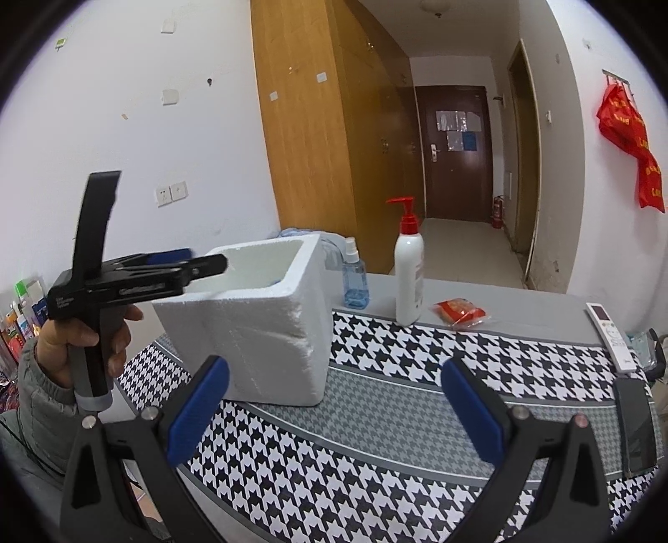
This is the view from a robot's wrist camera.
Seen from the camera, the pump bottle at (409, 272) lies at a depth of 36.0 centimetres.
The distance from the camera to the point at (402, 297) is 38.1 centimetres.
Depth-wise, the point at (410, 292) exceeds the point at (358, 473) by 17.0 centimetres.
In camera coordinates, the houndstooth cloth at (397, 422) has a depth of 25.3 centimetres.
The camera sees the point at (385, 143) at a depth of 181.6 centimetres.
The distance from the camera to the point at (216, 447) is 23.7 centimetres.
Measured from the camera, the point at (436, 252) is 251.5 centimetres away.
